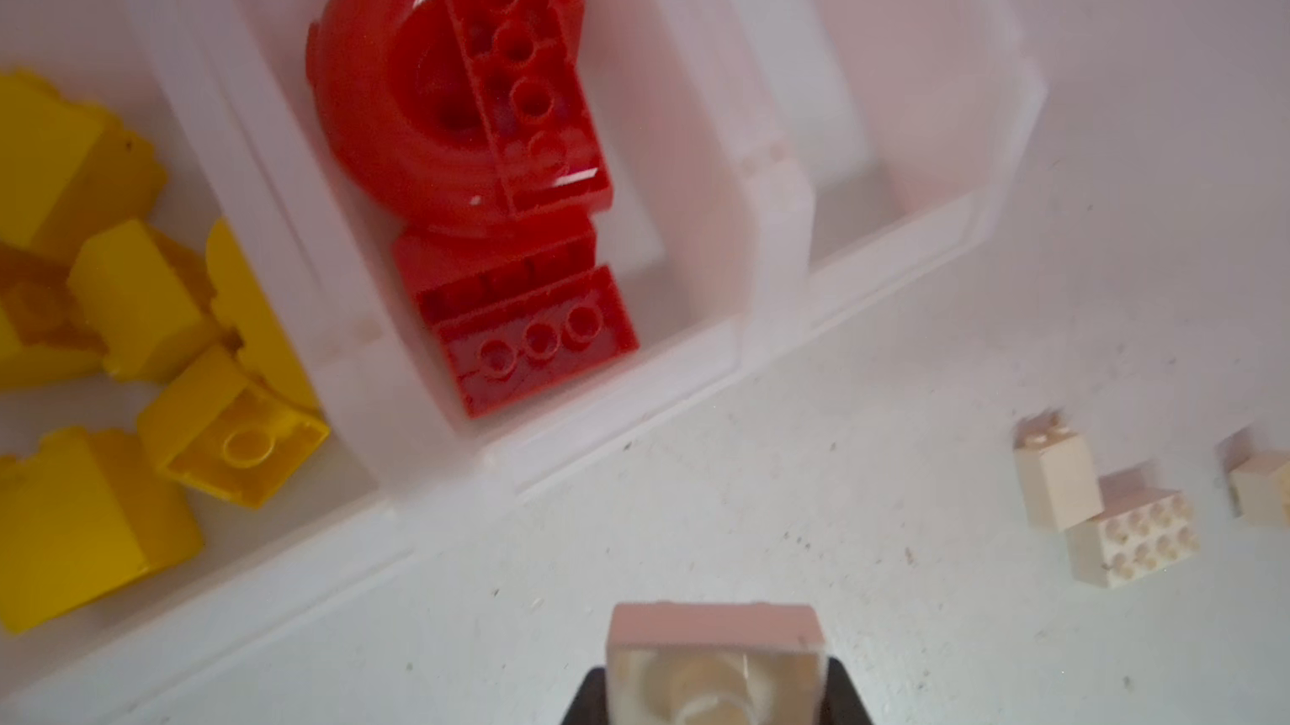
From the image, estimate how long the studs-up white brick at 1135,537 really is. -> 67 millimetres, roughly.
